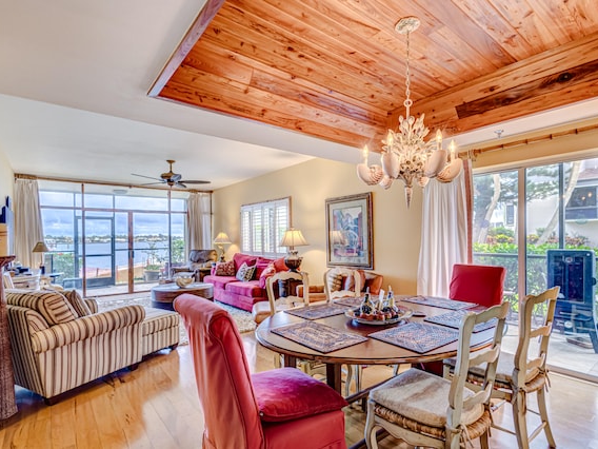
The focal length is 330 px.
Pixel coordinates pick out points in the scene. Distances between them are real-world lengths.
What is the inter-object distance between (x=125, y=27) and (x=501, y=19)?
2.15 meters

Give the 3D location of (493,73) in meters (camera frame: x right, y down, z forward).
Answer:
(1.57, -1.22, 2.63)

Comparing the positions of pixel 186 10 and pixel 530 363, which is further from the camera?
pixel 530 363

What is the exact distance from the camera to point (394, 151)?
2.36 metres

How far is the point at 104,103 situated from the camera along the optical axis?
95.9 inches

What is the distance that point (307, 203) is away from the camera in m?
5.95

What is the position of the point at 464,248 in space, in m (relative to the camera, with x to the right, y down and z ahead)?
(1.85, 0.26, 3.63)

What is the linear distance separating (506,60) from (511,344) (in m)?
2.91

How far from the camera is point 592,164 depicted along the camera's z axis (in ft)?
9.86

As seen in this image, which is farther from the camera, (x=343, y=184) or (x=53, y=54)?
(x=343, y=184)

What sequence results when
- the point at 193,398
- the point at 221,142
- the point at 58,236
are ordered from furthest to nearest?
the point at 58,236 > the point at 221,142 > the point at 193,398

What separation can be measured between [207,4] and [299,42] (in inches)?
34.4

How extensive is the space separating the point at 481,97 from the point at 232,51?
207cm

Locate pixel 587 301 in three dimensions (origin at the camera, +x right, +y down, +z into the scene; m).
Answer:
(2.73, 0.73, 3.08)

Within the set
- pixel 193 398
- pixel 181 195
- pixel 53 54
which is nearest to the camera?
pixel 53 54

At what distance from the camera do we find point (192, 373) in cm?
333

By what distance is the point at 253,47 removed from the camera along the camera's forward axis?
2.23 m

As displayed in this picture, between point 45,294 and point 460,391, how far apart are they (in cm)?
311

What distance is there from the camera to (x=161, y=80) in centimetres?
211

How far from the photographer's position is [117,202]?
8.02 metres

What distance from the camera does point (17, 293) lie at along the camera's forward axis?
9.46 feet

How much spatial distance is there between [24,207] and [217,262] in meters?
4.01

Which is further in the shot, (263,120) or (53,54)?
(263,120)
